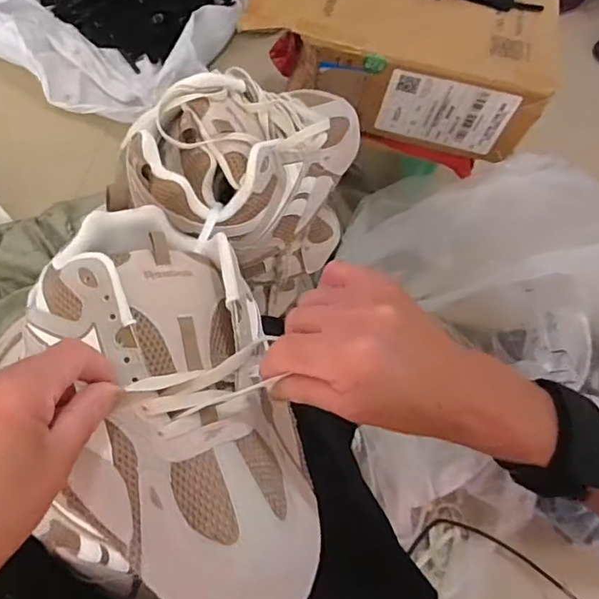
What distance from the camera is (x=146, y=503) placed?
0.279 m

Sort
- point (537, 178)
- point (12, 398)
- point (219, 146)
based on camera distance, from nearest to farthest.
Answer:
point (12, 398), point (219, 146), point (537, 178)

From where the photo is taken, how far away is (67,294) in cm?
29.1

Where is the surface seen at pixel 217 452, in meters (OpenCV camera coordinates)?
(-0.046, 0.080, 0.284)

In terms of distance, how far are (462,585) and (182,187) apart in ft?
2.129

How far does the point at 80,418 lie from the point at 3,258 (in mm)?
489

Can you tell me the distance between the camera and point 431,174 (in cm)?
85.6

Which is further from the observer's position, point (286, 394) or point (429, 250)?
point (429, 250)

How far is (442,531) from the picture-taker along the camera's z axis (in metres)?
0.760

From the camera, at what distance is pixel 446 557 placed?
749mm

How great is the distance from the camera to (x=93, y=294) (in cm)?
28.3

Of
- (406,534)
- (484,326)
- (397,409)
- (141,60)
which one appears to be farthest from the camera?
(141,60)

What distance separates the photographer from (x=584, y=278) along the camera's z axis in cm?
65.4

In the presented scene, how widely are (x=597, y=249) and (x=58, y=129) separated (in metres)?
0.906

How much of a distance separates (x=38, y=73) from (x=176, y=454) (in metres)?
0.921

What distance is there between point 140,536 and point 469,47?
24.54 inches

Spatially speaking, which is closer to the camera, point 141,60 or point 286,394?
point 286,394

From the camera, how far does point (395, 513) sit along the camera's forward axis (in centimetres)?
71.2

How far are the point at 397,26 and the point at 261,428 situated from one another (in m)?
0.541

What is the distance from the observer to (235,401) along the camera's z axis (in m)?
0.307

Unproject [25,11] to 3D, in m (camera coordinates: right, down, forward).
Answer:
(-0.573, -0.599, 0.953)

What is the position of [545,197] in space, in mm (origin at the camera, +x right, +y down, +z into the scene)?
(275, -121, 625)
